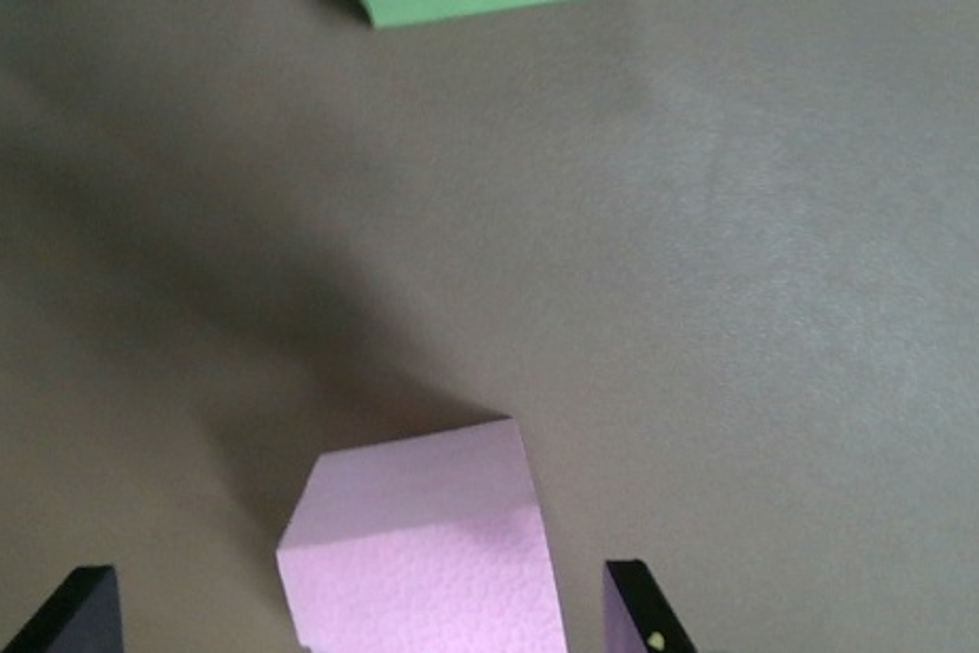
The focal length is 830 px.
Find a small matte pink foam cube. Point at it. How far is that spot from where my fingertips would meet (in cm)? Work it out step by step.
Where the fingertips would meet: pixel (363, 575), depth: about 16.4 cm
Small matte pink foam cube: pixel (416, 558), depth: about 17.5 cm
Forward = object depth - fingertip depth = 17.5 - 16.4 = 1.1 cm
Right of the fingertips: about 1.0 cm
Down from the fingertips: about 0.1 cm
Straight-line distance = sqrt(forward^2 + right^2 + down^2) = sqrt(1.1^2 + 1.0^2 + 0.1^2) = 1.5 cm
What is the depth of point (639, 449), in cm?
23.5
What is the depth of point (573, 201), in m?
0.227
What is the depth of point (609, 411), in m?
0.234
